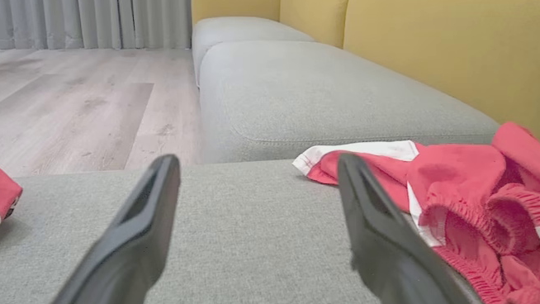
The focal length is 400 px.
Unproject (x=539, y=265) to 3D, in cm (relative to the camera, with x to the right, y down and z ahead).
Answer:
(18.4, 7.7, 28.0)

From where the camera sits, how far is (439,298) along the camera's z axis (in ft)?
0.223

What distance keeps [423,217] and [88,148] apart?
4.524 ft

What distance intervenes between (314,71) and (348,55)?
0.382 metres

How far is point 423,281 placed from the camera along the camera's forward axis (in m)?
0.071

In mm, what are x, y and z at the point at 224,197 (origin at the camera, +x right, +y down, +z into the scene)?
(-45, 44, 401)

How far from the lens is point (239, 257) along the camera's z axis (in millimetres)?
311

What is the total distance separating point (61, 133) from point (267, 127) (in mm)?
1200

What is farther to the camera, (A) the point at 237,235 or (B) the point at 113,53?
(B) the point at 113,53

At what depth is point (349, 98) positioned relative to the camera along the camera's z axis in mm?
819

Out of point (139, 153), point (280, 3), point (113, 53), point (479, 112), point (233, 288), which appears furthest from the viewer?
point (113, 53)

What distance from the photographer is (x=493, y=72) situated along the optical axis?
0.886 m

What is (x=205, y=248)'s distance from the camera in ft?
1.048

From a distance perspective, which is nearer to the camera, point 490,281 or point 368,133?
point 490,281

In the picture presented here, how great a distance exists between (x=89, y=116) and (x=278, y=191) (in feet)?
5.287

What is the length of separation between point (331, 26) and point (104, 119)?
1094 millimetres

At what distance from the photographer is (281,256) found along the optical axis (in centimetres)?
31.2

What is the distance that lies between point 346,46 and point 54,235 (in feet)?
5.069

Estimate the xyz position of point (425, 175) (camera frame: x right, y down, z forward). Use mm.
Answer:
(143, 21, 376)

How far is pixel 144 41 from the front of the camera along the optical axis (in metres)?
3.554

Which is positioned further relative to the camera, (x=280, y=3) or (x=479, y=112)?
(x=280, y=3)

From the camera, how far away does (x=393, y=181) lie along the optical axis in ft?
1.303

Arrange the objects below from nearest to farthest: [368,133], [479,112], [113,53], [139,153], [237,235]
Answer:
[237,235] → [368,133] → [479,112] → [139,153] → [113,53]
